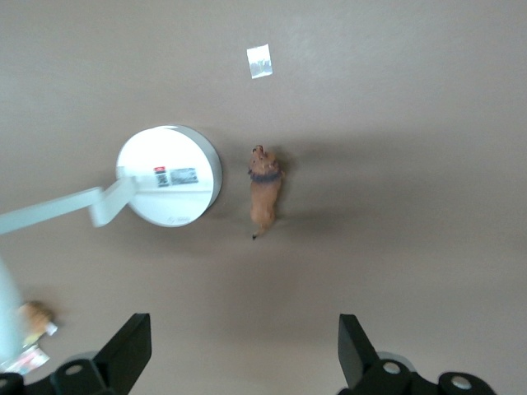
**Question:** If the jaws kept going straight ahead, would they pass within 2 cm of the lion statue?
**Answer:** Nope.

**Question:** Give the vertical distance between the gripper's pointing direction and the small pale tag in the hand-mounted camera view. (Unit: cm)
**Answer:** Move 19.7 cm up.

**Question:** Along the gripper's pointing direction, would the small pale tag lie beyond a 10 cm advance?
**Answer:** Yep.

**Question:** How far forward of the tool tip is the lion statue, along the tool axis? (Unit: cm)
**Answer:** Approximately 17.0 cm.

**Question:** How far should you strafe to line up with the small pale tag? (Unit: cm)
**Answer:** It's 0.4 cm right.

